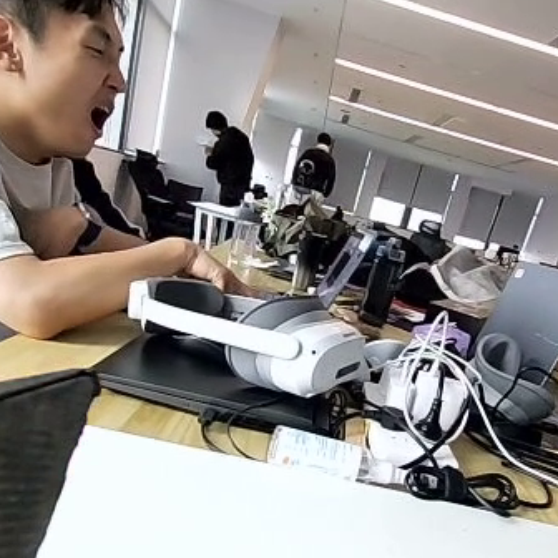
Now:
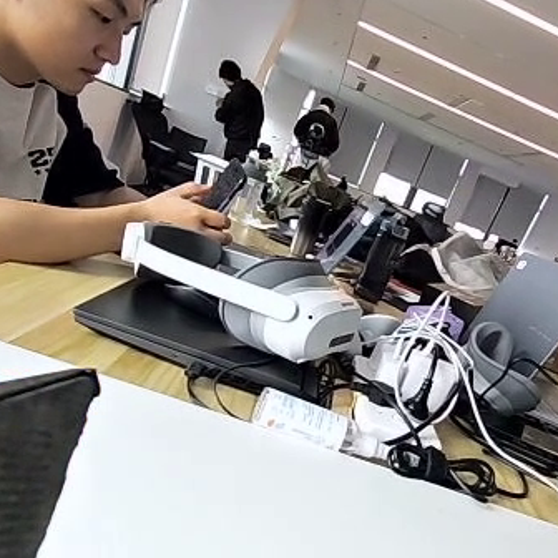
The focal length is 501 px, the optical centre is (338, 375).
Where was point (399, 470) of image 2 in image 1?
[418, 493]
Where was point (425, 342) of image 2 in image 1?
[431, 362]
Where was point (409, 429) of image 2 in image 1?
[423, 451]
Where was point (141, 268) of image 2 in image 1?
[148, 323]
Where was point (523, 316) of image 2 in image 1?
[527, 324]
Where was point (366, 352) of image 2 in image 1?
[374, 378]
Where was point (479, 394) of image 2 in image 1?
[492, 406]
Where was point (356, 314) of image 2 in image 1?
[359, 343]
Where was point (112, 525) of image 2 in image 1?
out of view
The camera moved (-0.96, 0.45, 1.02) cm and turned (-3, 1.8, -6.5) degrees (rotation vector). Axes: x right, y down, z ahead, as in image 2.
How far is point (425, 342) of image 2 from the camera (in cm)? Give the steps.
In image 1: (431, 362)
Lens distortion: small
Without the rotation = (431, 362) rotated by (3, -1.8, 6.5) degrees = (417, 346)
Parallax in x = 417 − 425 = -8 px, too small to triangulate
Estimated depth ≈ 61.8 cm
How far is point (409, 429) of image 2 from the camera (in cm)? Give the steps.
In image 1: (423, 451)
Lens distortion: small
Without the rotation = (423, 451) rotated by (3, -1.8, 6.5) degrees = (399, 432)
Parallax in x = 399 − 409 = -10 px
Pixels from centre = 399 − 338 = 61 px
Depth = (focal length × move right − pixels from centre × move ahead) ÷ parallax = (501 × (-0.96) − 61 × 1.02) ÷ (-10) = (-480.96 − 62.22) ÷ (-10) = -543.18 ÷ (-10) = 54.3 cm
